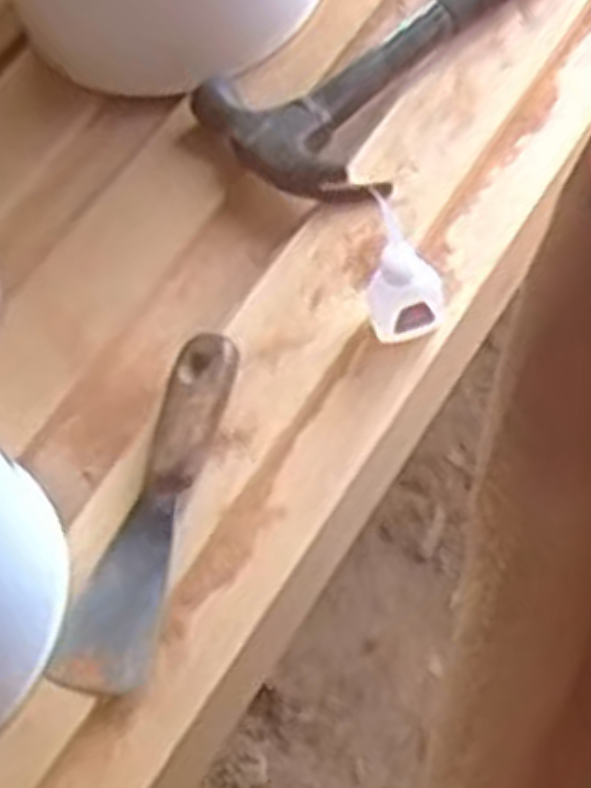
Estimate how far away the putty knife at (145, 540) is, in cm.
58.6
